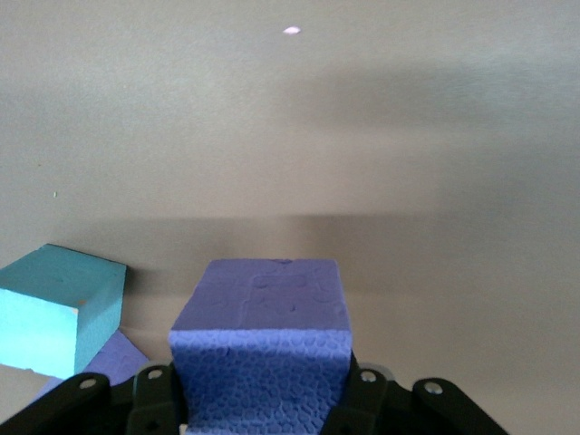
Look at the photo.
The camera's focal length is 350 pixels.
Q1. Estimate, in the real 3D scene, the distance from the point at (x=464, y=152) to the purple block at (x=261, y=348). A rough figure will do.
A1. ~183 millimetres

Q2. how far is it the point at (x=488, y=310) to the point at (x=268, y=281)
A rough figure will do.
A2. ~199 millimetres

Q3. how far away is the purple block at (x=261, y=348) from the camera in this shot
A rough figure will do.
A3. ~116 millimetres

Q4. How far from the camera would you say the point at (x=91, y=386) is? A rough figure will do.
A4. ~104 millimetres

